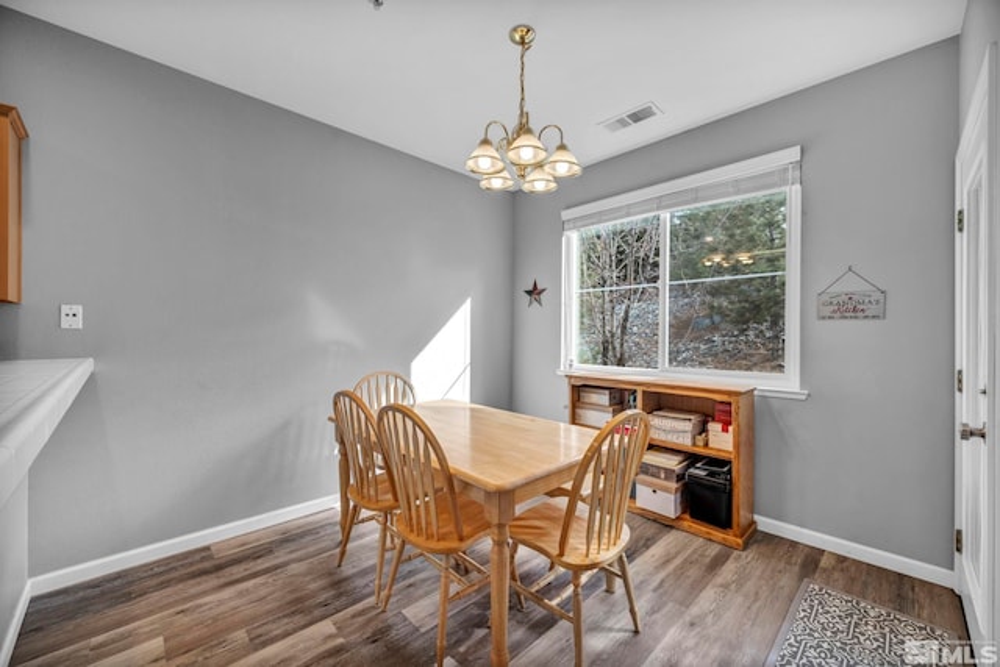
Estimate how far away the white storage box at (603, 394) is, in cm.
322.5
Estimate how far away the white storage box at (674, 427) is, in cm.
272.9
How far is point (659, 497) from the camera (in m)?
2.712
